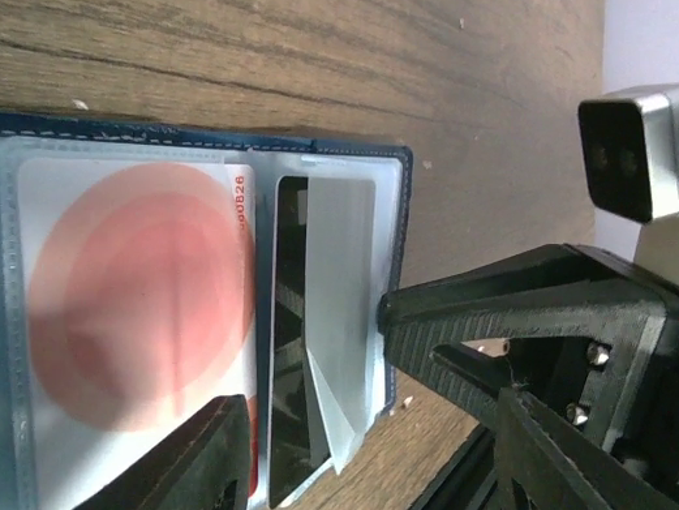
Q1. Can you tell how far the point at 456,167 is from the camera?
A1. Maybe 251 millimeters.

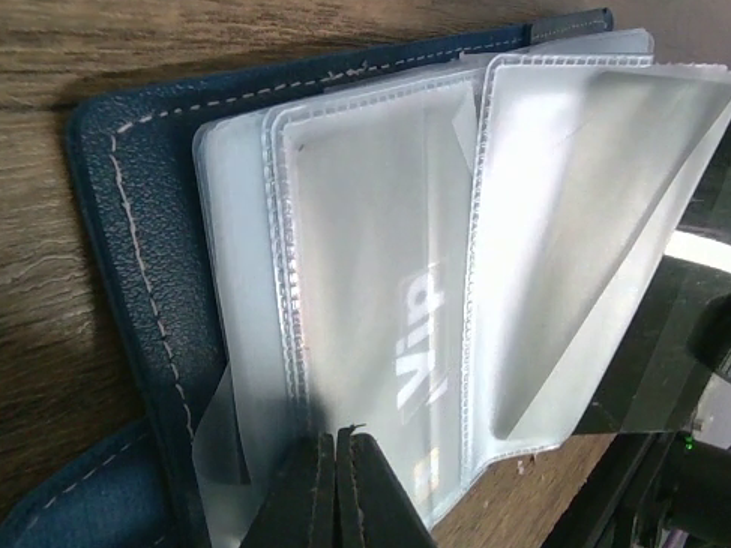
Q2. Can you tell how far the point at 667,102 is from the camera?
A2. Maybe 109 millimeters.

